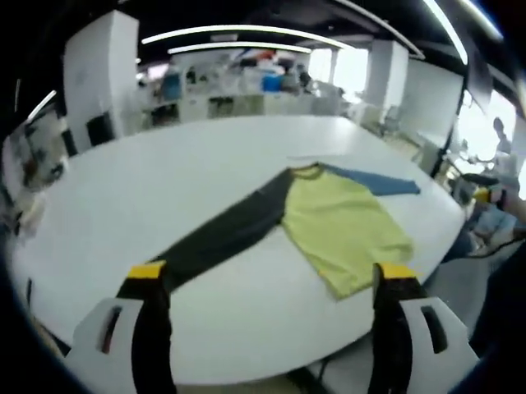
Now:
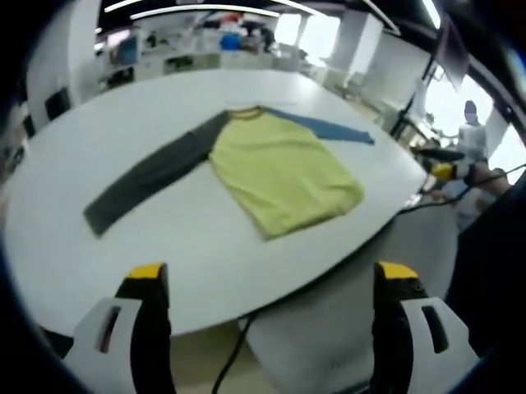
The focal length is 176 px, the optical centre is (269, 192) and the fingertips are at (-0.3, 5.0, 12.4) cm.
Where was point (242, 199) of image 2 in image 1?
[317, 264]
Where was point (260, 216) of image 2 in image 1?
[332, 280]
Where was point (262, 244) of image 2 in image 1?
[334, 303]
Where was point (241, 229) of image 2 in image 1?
[315, 291]
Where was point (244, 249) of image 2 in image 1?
[317, 308]
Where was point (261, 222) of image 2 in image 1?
[334, 285]
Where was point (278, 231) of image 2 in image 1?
[347, 291]
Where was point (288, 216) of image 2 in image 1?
[355, 278]
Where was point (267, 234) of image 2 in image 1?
[339, 295]
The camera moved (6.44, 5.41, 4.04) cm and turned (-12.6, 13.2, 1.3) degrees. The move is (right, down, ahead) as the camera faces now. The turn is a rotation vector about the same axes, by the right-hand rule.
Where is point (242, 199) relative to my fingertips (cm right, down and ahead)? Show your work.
Same point in image 1: (317, 264)
Lens distortion: too large to triangulate
Estimated depth ≈ 29.8 cm
Right of the camera ≈ -4.8 cm
Down from the camera ≈ 1.2 cm
Offset = (right, down, depth) − fingertips = (-4.8, 1.2, 29.8) − (-0.3, 5.0, 12.4) = (-4.5, -3.8, 17.4) cm
Between the fingers? no
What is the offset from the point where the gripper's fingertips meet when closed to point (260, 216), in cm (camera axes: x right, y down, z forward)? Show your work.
Same point in image 1: (332, 280)
Lens distortion: too large to triangulate
Estimated depth ≈ 28.4 cm
Right of the camera ≈ -1.6 cm
Down from the camera ≈ 3.9 cm
Offset = (right, down, depth) − fingertips = (-1.6, 3.9, 28.4) − (-0.3, 5.0, 12.4) = (-1.3, -1.1, 16.0) cm
Between the fingers? no
